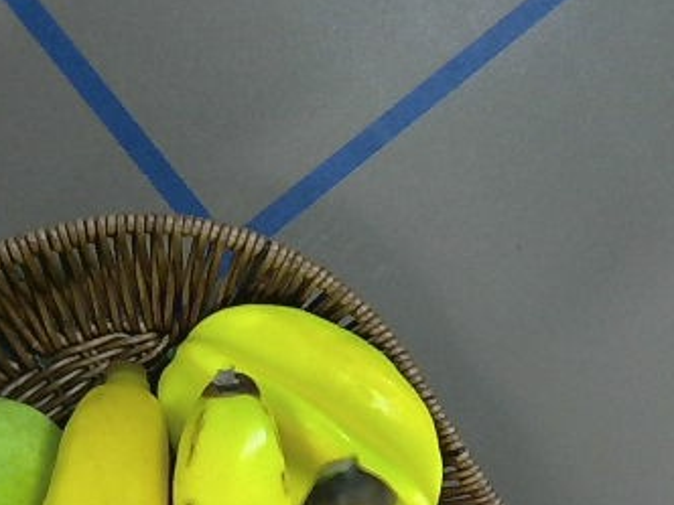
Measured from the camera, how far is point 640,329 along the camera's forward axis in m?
0.422

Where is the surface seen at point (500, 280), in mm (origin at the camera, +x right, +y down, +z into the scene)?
(71, 13, 409)

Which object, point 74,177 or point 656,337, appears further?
point 656,337

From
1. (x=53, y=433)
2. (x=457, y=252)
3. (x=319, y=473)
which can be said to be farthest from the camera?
(x=457, y=252)

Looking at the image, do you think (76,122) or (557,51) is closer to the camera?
(76,122)

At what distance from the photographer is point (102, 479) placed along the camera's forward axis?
0.857 ft

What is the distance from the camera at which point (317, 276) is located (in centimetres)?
32.6

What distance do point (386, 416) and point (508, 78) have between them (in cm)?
17.5

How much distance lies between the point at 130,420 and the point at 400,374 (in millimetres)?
96

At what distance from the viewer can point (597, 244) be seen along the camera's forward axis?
1.372 ft

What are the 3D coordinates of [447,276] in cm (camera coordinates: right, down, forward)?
(4.7, 1.1, 40.4)

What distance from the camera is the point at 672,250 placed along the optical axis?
426mm

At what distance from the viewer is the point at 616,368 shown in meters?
0.420

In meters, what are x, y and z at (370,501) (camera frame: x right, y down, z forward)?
(0.005, 0.034, 0.127)

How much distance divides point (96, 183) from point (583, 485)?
24.9 centimetres

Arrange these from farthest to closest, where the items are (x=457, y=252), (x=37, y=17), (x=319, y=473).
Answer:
(x=457, y=252)
(x=37, y=17)
(x=319, y=473)

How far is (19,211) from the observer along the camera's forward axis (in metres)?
0.368

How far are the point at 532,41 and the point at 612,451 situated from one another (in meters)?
0.184

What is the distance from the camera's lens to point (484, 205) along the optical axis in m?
0.408

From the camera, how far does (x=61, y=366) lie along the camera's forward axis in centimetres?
32.9

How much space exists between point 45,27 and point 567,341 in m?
0.255

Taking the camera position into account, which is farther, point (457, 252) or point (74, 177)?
point (457, 252)

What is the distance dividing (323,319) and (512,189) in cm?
12.7
